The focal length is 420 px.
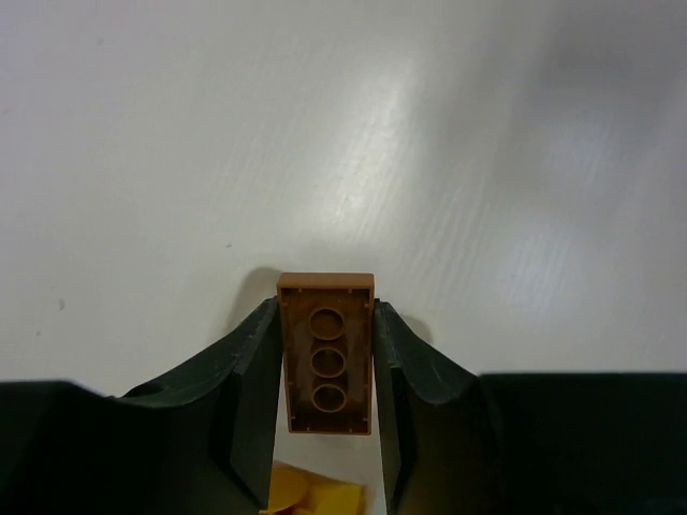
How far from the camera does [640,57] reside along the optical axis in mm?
247

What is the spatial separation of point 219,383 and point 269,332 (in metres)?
0.04

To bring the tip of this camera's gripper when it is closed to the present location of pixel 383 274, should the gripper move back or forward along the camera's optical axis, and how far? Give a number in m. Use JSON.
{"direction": "forward", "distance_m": 0.092}

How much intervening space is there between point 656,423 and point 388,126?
22.8 cm

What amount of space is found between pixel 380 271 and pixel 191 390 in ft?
0.57

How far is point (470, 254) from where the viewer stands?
0.24m

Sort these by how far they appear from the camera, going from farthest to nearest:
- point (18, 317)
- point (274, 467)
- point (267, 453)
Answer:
point (18, 317) → point (274, 467) → point (267, 453)

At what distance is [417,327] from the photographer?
0.24 meters

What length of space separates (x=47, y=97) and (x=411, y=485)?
0.900 ft

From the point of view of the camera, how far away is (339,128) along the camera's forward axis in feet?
0.79

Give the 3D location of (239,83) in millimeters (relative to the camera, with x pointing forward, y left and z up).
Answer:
(238, 61, 99)

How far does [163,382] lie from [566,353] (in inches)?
9.26

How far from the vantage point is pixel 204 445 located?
64 mm

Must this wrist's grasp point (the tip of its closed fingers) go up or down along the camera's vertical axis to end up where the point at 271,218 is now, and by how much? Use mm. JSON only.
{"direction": "up", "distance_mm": 41}

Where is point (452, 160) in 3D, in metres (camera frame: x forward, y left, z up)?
(0.243, -0.061, 0.056)

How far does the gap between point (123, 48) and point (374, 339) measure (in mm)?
221

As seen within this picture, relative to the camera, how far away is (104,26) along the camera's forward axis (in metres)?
0.23

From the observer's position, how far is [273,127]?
239mm

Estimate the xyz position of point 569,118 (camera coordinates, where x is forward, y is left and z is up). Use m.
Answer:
(0.246, -0.131, 0.082)

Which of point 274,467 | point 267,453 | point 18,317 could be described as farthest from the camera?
point 18,317

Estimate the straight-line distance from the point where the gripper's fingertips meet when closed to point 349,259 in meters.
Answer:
0.09

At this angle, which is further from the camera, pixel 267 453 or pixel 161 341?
pixel 161 341

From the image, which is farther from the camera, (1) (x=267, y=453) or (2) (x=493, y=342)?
(2) (x=493, y=342)

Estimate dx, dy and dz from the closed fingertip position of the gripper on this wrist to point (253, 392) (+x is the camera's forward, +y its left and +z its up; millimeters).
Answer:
(-53, 15, -12)

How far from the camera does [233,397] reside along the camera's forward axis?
8.0 centimetres

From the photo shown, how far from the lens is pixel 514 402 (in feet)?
0.12

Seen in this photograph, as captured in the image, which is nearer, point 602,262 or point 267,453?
point 267,453
